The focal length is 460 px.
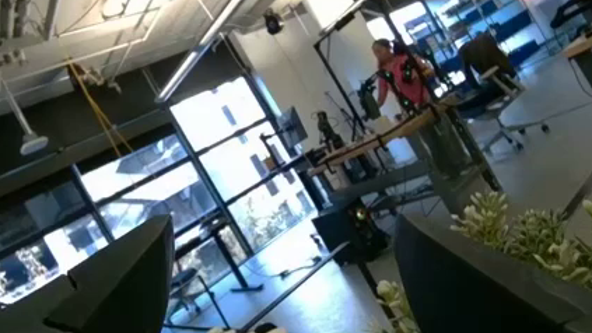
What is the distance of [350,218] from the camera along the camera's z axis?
11.297 feet

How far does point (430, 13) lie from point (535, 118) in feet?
4.979

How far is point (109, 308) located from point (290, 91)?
4.614 meters

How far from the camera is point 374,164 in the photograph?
3537 millimetres

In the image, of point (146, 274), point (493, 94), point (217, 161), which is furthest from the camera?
point (217, 161)

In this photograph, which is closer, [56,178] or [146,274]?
[146,274]

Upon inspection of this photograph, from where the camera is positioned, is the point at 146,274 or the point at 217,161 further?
the point at 217,161

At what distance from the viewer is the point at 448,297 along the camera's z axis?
8.6cm

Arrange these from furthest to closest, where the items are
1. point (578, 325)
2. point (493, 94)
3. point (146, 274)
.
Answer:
point (493, 94), point (146, 274), point (578, 325)

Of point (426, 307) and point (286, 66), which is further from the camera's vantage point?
point (286, 66)

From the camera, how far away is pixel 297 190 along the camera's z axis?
4824mm

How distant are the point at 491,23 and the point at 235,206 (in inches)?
124.16

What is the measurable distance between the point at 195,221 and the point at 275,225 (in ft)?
2.958

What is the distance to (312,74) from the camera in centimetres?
466.0

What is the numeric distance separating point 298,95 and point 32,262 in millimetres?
2966

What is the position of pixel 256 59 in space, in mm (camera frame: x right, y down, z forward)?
(-404, -1079, 4570)

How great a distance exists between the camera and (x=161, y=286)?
0.301ft

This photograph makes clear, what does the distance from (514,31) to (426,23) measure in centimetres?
90.9

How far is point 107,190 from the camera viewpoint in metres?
4.208

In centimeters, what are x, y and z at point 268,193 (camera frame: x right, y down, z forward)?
(-30.0, 28.2, 470.8)

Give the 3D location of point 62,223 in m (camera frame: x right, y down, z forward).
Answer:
(-2.207, 0.536, 4.101)

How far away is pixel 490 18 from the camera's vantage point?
4.720 metres

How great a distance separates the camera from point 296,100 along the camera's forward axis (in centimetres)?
458.3
